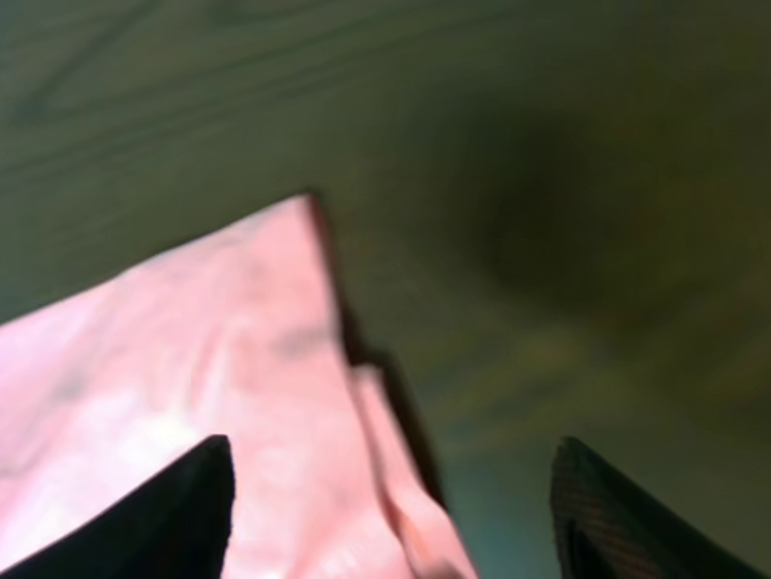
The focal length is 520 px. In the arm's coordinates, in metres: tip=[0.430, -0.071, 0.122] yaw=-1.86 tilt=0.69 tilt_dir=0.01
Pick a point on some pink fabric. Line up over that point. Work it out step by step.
Pink fabric: pixel (40, 415)
Spot straight below the gripper: (467, 437)
Gap right in the image ≈ -0.221 m
Gap up in the image ≈ 0.007 m
Image right, in the arm's axes = (cos(yaw), sin(yaw)) = (cos(-1.86), sin(-1.86)) = (-0.285, -0.958)
Image up, in the arm's axes = (-sin(yaw), cos(yaw)) = (0.958, -0.285)
Move = gap right × image right + gap up × image up = -0.221 × (-0.285, -0.958) + 0.007 × (0.958, -0.285) = (0.070, 0.210) m
Goal = tip + move = (0.430, -0.071) + (0.070, 0.210) = (0.500, 0.139) m
Length of the move = √(0.070² + 0.210²) = 0.221 m
Already lined up (within 0.02 m)? 0.221 ≥ 0.02, so no
